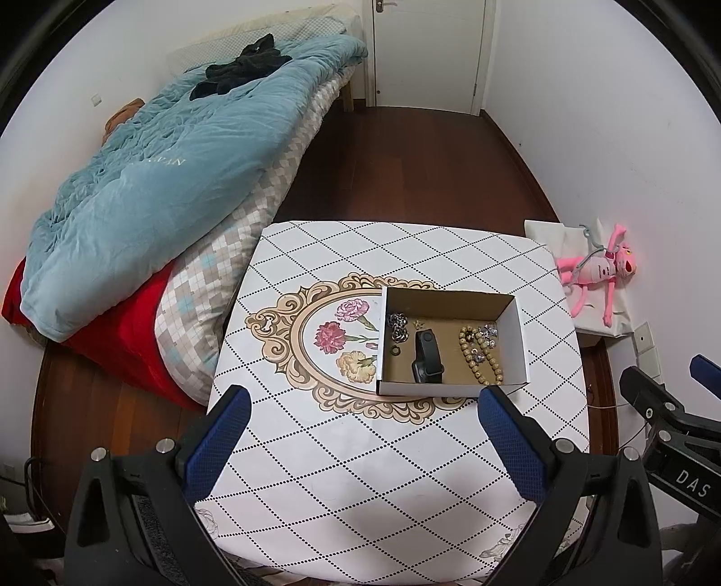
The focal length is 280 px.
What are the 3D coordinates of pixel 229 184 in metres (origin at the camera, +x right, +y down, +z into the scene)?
(-0.252, -0.230, 0.444)

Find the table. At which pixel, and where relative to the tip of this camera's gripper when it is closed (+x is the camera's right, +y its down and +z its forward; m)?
(361,450), offset (-0.001, 0.144, 0.178)

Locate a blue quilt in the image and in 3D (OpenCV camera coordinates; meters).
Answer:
(148, 180), at (-0.379, -0.223, 0.341)

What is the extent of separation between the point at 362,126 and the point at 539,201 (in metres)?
1.228

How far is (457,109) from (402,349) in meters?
2.273

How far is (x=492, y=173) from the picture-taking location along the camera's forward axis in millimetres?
1312

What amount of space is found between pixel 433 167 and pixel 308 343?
1.323m

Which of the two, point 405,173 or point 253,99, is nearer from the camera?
point 253,99

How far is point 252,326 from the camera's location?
39.8cm

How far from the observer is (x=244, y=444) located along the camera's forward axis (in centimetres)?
31.1

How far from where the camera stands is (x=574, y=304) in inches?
26.56

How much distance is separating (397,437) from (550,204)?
4.379ft

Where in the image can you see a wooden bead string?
(484, 363)

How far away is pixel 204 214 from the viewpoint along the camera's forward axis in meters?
0.417

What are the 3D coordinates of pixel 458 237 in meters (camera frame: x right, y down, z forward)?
(0.176, -0.125, 0.472)

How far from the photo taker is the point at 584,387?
0.320 metres

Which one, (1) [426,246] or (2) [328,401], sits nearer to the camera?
(2) [328,401]

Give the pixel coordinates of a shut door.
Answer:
(429, 50)

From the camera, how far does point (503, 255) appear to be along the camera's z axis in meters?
0.450

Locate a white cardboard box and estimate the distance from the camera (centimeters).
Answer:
[517,335], 31.4 centimeters

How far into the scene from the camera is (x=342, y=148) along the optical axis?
4.727 feet

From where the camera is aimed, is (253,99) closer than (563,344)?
No

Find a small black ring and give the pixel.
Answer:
(394, 350)
